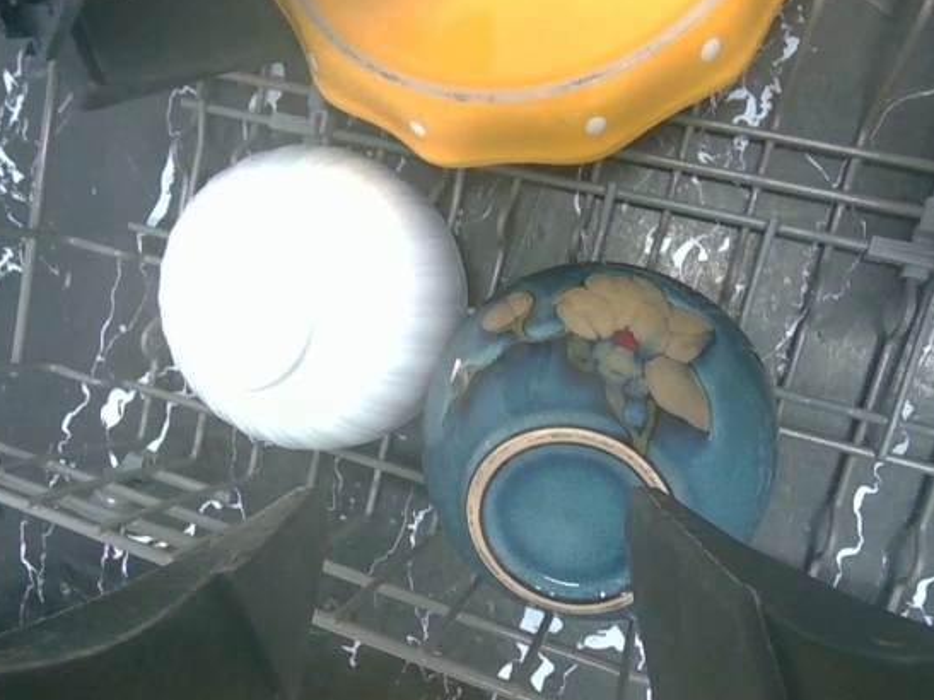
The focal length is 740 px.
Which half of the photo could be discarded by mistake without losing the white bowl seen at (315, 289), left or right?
Right
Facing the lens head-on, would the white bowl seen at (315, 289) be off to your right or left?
Right
